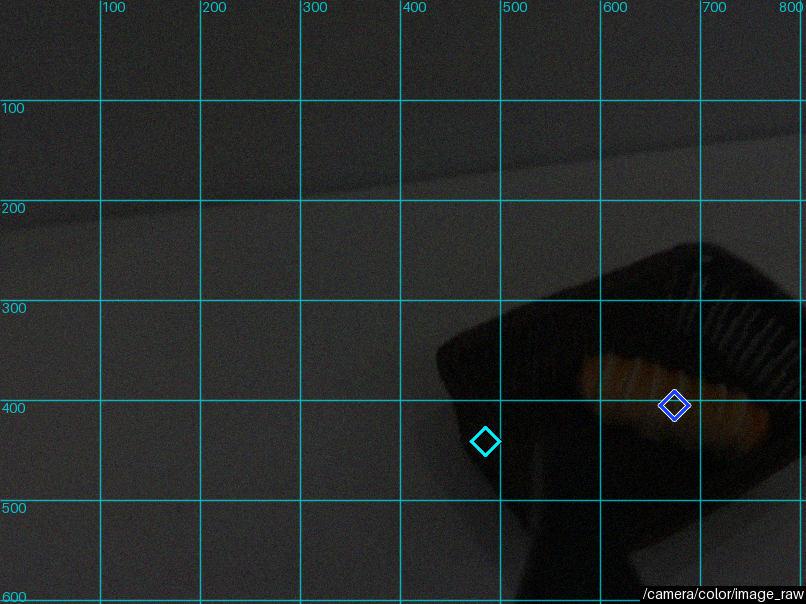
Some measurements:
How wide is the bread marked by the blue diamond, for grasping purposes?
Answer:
6.0 cm
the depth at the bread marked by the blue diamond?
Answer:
60.3 cm
